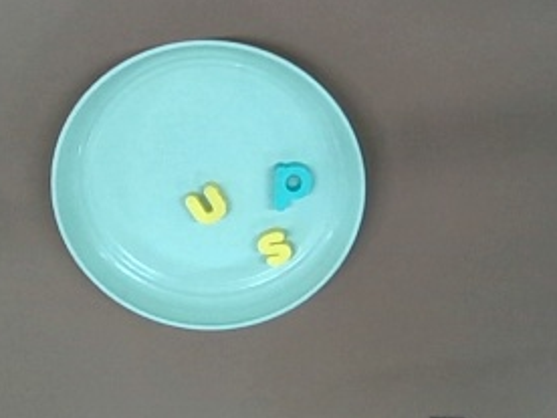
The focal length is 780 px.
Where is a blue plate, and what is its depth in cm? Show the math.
Position in the image: (208, 166)
Edge pixels: (53, 184), (364, 184)
Span in the image = 364 - 53 = 311 px
Real span ~ 19.6 cm
Distance from the camera = focal length * real span / span in the image = 780 * 19.6 / 311 = 49.2 cm
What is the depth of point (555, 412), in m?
0.584
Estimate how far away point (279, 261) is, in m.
0.526
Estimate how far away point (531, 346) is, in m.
0.562
